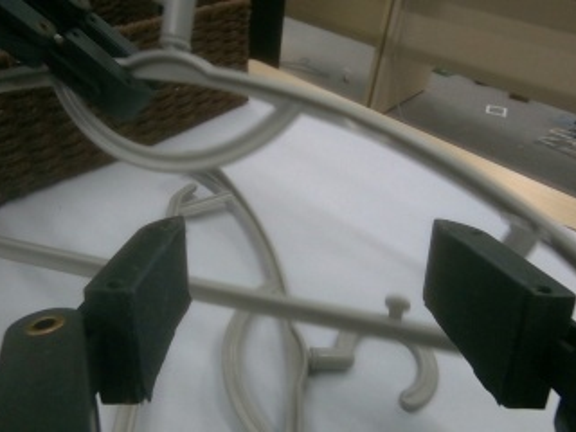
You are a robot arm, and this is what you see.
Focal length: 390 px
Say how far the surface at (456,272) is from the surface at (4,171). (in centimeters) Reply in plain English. The estimated distance from the surface at (4,171) to the surface at (456,272) is 36 centimeters.
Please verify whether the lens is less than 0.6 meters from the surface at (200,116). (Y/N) Y
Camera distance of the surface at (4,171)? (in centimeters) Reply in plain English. The distance between the lens and the surface at (4,171) is 32 centimeters.
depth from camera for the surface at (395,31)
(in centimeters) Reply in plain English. The distance between the lens and the surface at (395,31) is 161 centimeters.
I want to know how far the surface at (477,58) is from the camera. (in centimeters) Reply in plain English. Seen from the camera, the surface at (477,58) lies at a depth of 147 centimeters.
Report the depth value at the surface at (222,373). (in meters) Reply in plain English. From the viewpoint of this photo, the surface at (222,373) is 0.23 meters away.
